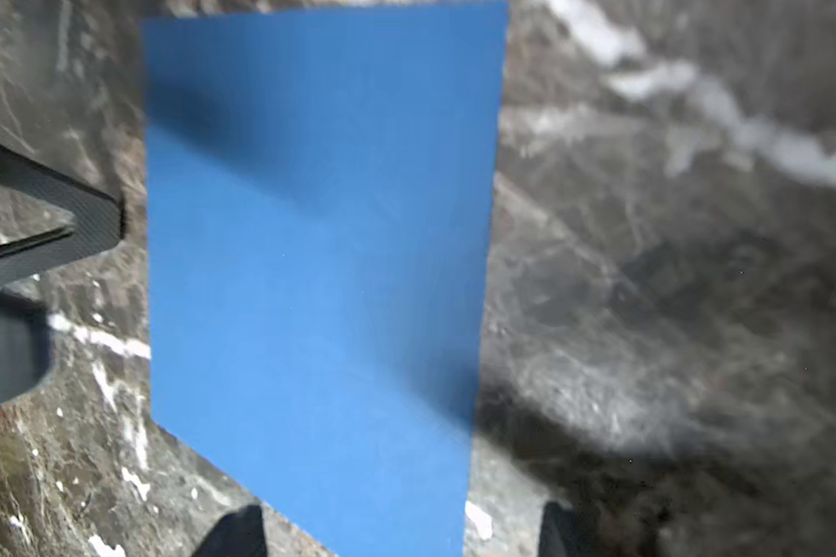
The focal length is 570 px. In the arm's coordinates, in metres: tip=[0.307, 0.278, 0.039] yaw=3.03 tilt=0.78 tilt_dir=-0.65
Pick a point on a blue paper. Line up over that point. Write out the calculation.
Blue paper: pixel (317, 258)
Spot straight below the gripper: (473, 475)
Gap right in the picture ~ -0.040 m
Gap up in the picture ~ 0.036 m
Picture right, in the arm's axes = (cos(yaw), sin(yaw)) = (cos(3.03), sin(3.03)) = (-0.994, 0.111)
Picture up, in the arm's axes = (-sin(yaw), cos(yaw)) = (-0.111, -0.994)
Move = gap right * picture right + gap up * picture up = -0.040 * (-0.994, 0.111) + 0.036 * (-0.111, -0.994) = (0.036, -0.040) m
New position = tip + move = (0.307, 0.278) + (0.036, -0.040) = (0.343, 0.238) m
Distance to move = sqrt(0.036**2 + (-0.040)**2) = 0.054 m
Lined up before moving (within 0.02 m)? 0.054 >= 0.02, so no
